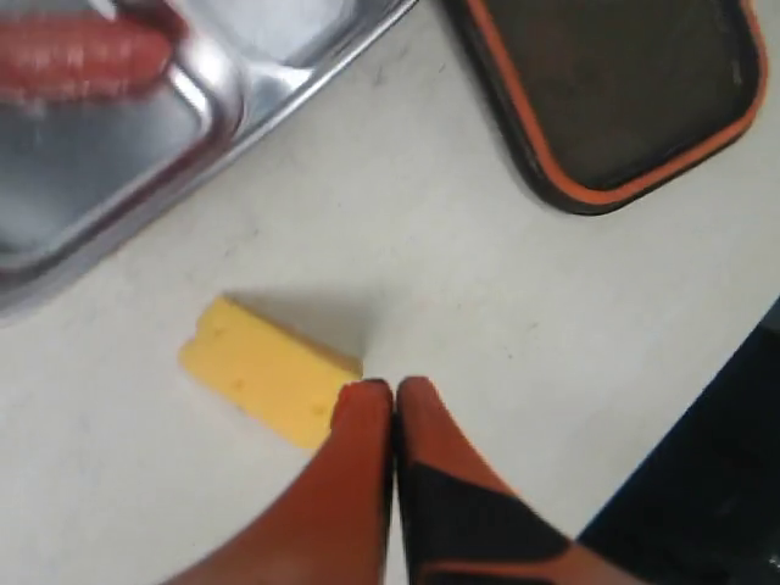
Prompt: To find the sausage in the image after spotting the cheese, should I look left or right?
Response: left

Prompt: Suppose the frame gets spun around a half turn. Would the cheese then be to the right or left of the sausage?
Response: left

